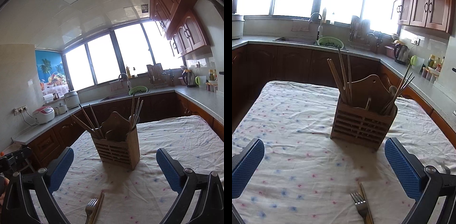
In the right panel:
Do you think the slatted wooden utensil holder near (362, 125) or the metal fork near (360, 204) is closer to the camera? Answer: the metal fork
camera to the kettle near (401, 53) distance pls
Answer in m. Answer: 1.505 meters
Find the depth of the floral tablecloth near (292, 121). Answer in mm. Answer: 423 millimeters
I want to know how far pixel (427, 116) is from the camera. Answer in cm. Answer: 66.4 centimeters
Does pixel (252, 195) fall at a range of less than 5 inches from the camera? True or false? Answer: false
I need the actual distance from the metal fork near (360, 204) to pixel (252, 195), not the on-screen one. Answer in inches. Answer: 8.2 inches
